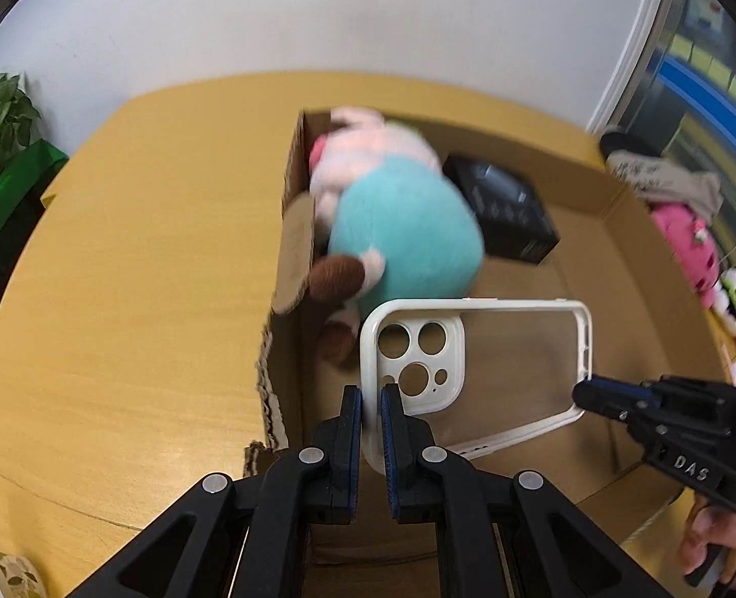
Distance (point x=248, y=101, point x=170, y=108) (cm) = 17.0
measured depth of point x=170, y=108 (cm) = 42.4
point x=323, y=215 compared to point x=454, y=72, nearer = point x=323, y=215
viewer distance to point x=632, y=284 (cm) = 30.6
